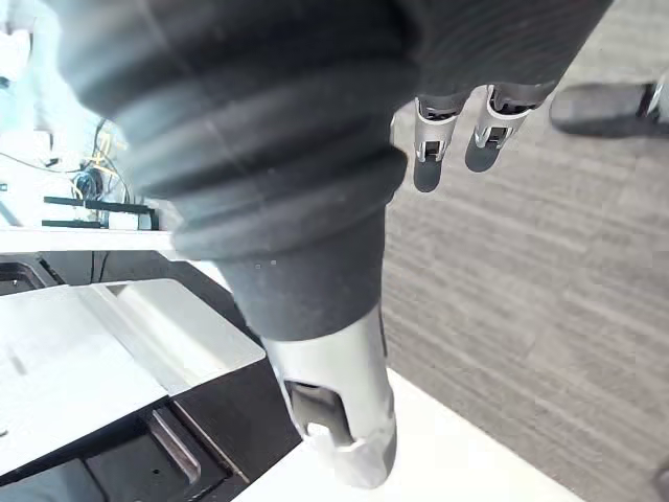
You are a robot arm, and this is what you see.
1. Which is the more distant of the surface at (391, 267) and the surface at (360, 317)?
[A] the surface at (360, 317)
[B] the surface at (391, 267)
B
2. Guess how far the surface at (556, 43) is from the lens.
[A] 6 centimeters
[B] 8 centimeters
B
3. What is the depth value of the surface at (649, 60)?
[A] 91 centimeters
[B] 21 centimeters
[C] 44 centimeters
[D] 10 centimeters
C
